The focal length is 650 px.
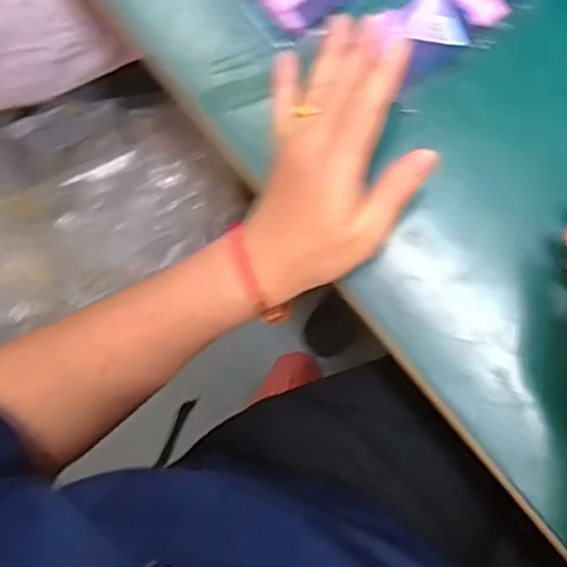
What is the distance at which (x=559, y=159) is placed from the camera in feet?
1.313

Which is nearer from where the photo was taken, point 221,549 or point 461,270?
point 221,549

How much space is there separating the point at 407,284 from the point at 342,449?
19.8 cm

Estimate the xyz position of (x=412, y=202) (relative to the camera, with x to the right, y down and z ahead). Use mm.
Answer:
(85, -54, 413)

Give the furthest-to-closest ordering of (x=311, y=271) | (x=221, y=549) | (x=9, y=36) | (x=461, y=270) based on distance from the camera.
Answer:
(x=9, y=36), (x=461, y=270), (x=311, y=271), (x=221, y=549)

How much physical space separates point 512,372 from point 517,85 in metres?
0.187

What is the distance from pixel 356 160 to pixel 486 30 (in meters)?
0.148

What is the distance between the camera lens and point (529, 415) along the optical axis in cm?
40.0

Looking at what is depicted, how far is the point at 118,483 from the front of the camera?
320 mm

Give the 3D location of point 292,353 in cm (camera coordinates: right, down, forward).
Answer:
(2.6, 10.6, 113.0)

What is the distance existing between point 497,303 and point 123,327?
224 mm

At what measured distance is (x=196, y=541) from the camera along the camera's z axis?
11.60 inches

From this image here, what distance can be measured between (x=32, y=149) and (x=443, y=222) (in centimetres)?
64.8

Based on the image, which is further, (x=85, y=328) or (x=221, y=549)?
(x=85, y=328)

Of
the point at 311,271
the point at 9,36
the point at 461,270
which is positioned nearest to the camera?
the point at 311,271

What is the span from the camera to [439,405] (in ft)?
1.327

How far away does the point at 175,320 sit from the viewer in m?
0.388

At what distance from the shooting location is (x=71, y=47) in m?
0.675

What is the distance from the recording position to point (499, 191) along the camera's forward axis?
408 mm

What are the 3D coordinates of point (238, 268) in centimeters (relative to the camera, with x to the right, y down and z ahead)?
(-2.2, -1.1, 37.9)

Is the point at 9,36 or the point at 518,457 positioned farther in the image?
the point at 9,36

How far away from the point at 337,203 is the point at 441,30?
149mm

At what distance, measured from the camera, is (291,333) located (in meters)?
1.120
